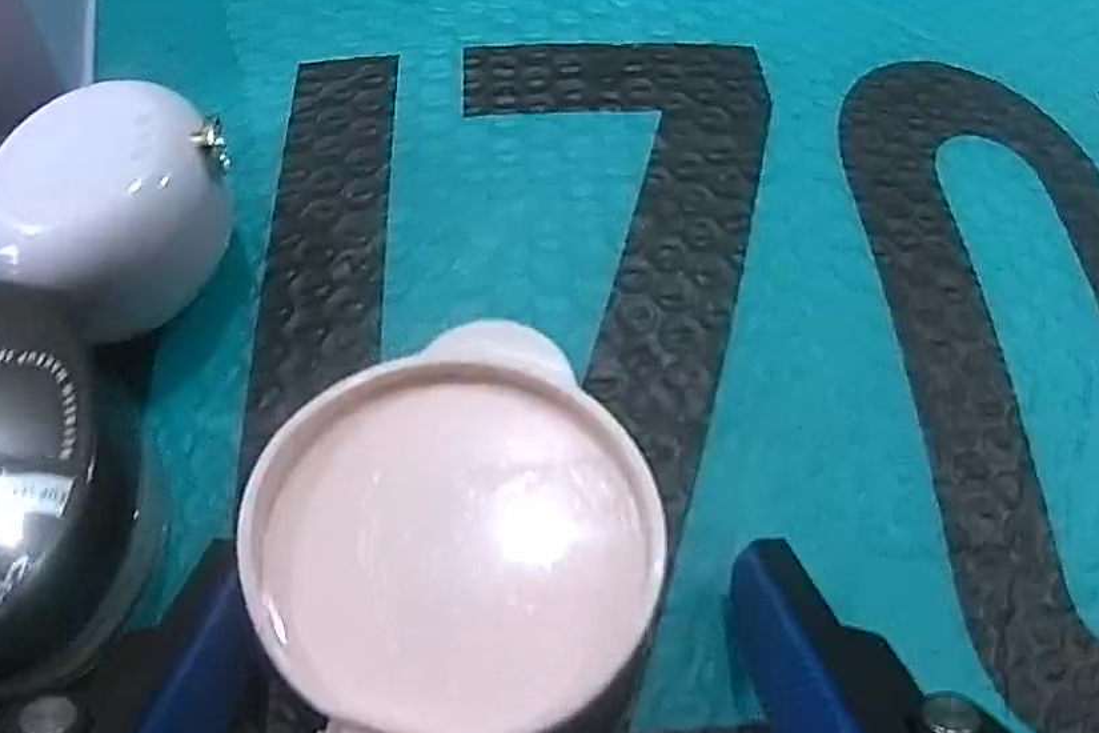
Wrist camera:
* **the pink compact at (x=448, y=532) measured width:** 6 cm
